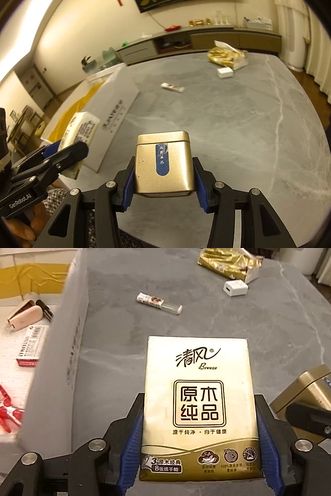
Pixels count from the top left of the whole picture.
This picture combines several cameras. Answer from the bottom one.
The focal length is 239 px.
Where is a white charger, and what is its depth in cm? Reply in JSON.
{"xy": [235, 288], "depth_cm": 47.7}
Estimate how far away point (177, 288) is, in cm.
46.6
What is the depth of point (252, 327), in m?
0.419
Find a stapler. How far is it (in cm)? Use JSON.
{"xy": [26, 315], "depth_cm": 29.4}
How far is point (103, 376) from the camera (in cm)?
27.9
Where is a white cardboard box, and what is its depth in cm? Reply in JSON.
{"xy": [72, 327], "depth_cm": 23.3}
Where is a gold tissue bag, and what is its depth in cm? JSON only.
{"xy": [230, 261], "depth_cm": 54.2}
